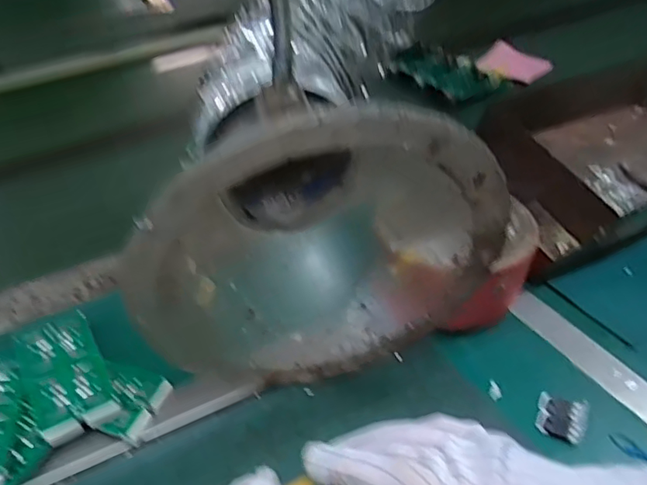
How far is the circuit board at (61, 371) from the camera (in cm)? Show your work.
Endpoints: (39, 322), (81, 434)
Physical size ≈ 8.7 cm
Apparent size = √((81 - 39)² + (434 - 322)²) = 120 px
Focal length ≈ 530 px
Depth = focal length · physical size / apparent size = 530 · 8.7 / 120 = 38.4 cm
